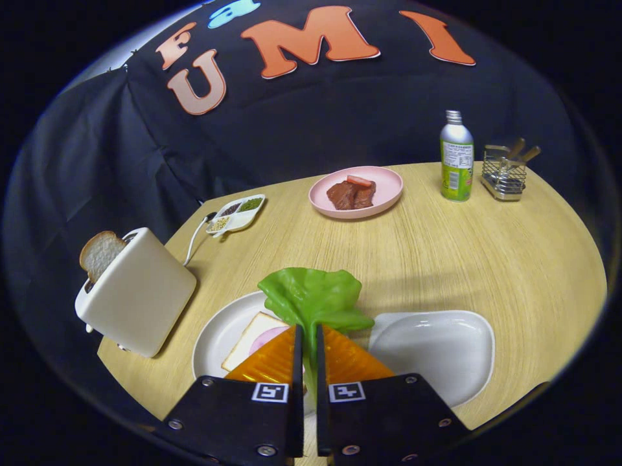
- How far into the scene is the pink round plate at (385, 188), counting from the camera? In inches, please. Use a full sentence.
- Seen from the camera, the pink round plate at (385, 188) lies at a depth of 17.2 in.
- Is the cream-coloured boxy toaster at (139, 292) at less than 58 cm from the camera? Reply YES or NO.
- YES
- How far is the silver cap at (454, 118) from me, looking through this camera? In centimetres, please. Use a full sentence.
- From the lens, the silver cap at (454, 118) is about 23.1 cm away.
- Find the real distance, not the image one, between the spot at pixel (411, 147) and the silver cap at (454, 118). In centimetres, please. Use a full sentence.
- From the spot at pixel (411, 147) to the silver cap at (454, 118) it is 33.7 cm.
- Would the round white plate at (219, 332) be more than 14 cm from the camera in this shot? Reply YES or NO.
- YES
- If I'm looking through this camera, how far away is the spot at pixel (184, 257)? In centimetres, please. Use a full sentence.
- Looking through the camera, the spot at pixel (184, 257) is about 48.4 cm away.
